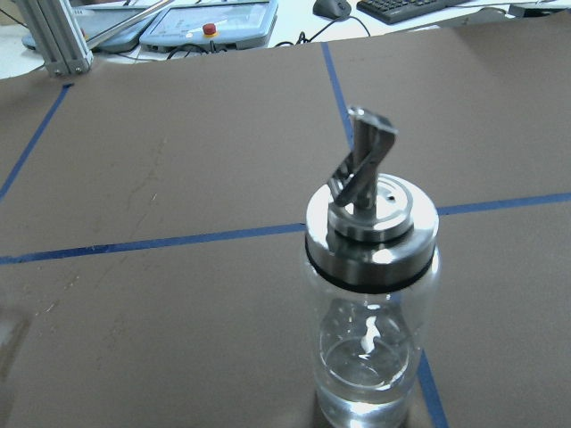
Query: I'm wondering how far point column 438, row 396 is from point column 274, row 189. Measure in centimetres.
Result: It's about 23.9 centimetres.
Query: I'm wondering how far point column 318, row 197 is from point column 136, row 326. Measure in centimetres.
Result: It's about 22.3 centimetres.
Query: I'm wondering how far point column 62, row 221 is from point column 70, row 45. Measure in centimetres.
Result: It's about 34.0 centimetres.
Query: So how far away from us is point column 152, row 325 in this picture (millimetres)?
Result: Somewhere near 321 millimetres.
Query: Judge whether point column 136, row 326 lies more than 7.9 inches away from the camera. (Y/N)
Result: Y.
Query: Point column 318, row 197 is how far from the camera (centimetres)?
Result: Close to 16.7 centimetres.
